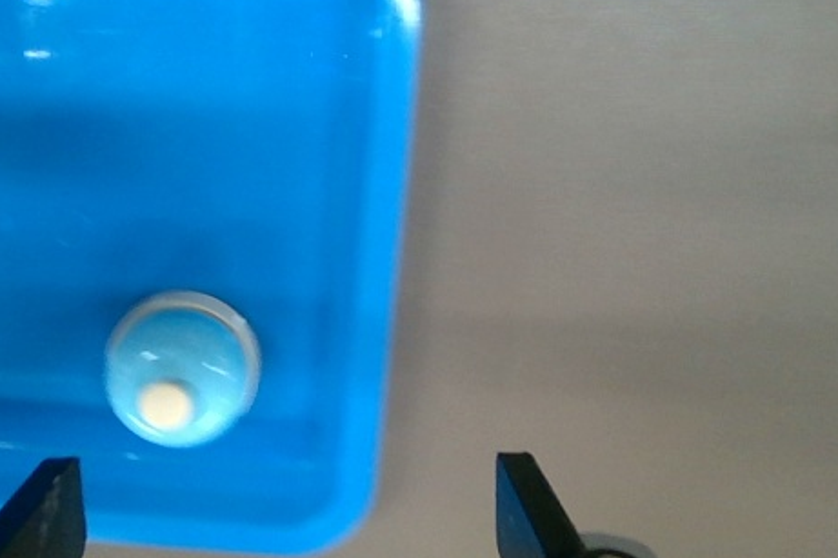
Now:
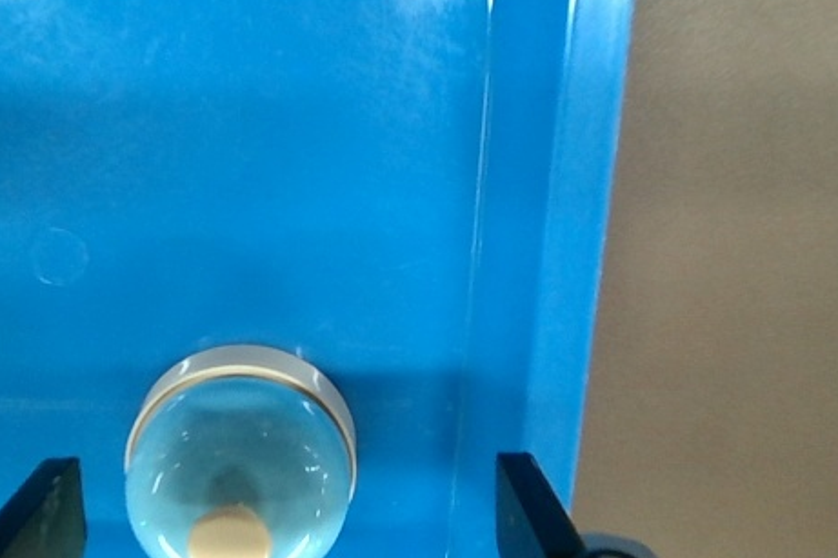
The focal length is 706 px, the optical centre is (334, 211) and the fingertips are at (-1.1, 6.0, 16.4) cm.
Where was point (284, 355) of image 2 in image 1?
[211, 298]
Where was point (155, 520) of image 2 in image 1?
[122, 392]
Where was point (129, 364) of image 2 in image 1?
[111, 298]
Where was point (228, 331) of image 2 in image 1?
[178, 280]
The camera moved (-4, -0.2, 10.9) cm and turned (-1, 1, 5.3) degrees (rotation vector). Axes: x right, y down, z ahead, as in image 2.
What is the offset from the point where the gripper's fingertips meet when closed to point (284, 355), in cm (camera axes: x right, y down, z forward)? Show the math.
In image 1: (211, 298)
Lens distortion: small
Corrected for the turn = (211, 298) rotated by (1, -1, -5.3) degrees = (207, 297)
Disparity in x = 207 - 284 = -77 px
Pixels from centre = 207 - 334 = -127 px
Depth = (focal length × move right - pixels from centre × move ahead) / disparity = (706 × (-4) - (-127) × 10.9) / (-77) = (-2824 - (-1384.3)) / (-77) = -1439.7 / (-77) = 18.7 cm
Right of the camera = (x - centre x) × depth / focal length = (284 - 334) × 18.7 / 706 = -1.3 cm
Down from the camera = (y - centre y) × depth / focal length = (355 - 211) × 18.7 / 706 = 3.8 cm
From the fingertips = (right, down, depth) - fingertips = (-1.3, 3.8, 18.7) - (-1.1, 6.0, 16.4) = (-0.2, -2.2, 2.3) cm
Between the fingers? no
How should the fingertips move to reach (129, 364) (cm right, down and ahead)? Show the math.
In image 1: (111, 298)
Lens distortion: small
Corrected for the turn = (111, 298) rotated by (1, -1, -5.3) degrees = (106, 307)
Disparity in y = 307 - 364 = -57 px
Pixels from centre = 307 - 211 = 96 px
Depth = (focal length × move down - pixels from centre × move ahead) / disparity = (706 × (-0.2) - 96 × 10.9) / (-57) = (-141.2 - 1046.4) / (-57) = -1187.6 / (-57) = 20.8 cm
Right of the camera = (x - centre x) × depth / focal length = (129 - 334) × 20.8 / 706 = -6.0 cm
Down from the camera = (y - centre y) × depth / focal length = (364 - 211) × 20.8 / 706 = 4.5 cm
From the fingertips = (right, down, depth) - fingertips = (-6.0, 4.5, 20.8) - (-1.1, 6.0, 16.4) = (-4.9, -1.5, 4.4) cm
Between the fingers? no
